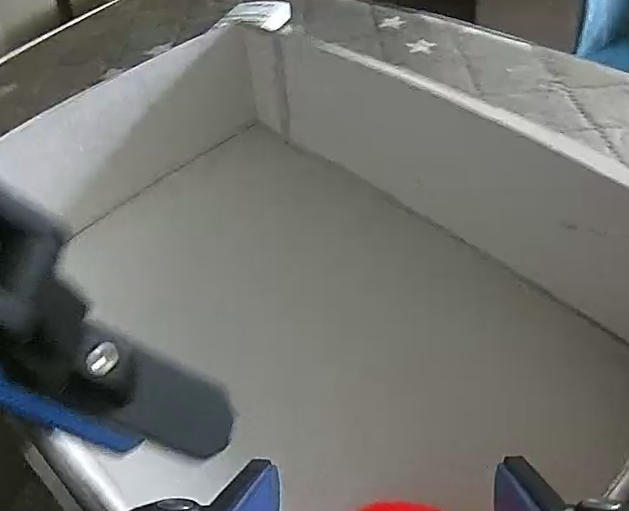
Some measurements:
closer to camera: point 450,158 or point 255,216?
Answer: point 450,158
Which is further into the scene, point 424,70 or point 597,51?
Answer: point 597,51
Distance of point 376,165 from the lens?
Answer: 12.5 inches
